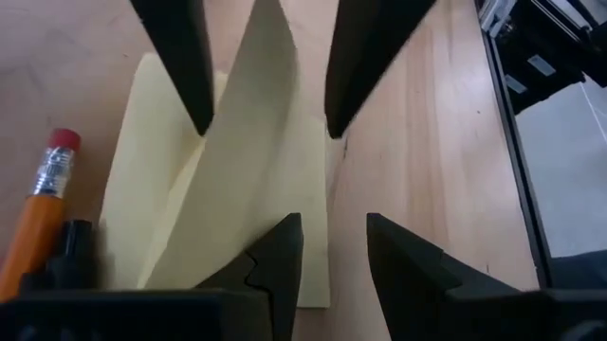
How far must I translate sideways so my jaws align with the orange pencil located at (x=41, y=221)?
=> 8.1 cm left
